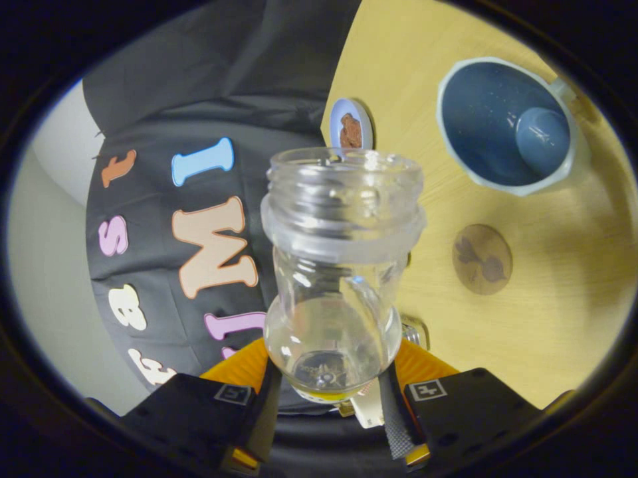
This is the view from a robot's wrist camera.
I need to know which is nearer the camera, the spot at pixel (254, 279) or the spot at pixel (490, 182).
spot at pixel (490, 182)
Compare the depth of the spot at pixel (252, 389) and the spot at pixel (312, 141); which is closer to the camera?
spot at pixel (252, 389)
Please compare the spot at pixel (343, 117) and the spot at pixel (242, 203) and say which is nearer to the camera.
spot at pixel (343, 117)
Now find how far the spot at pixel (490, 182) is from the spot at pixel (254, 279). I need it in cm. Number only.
75.7
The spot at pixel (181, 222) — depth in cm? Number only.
73.1
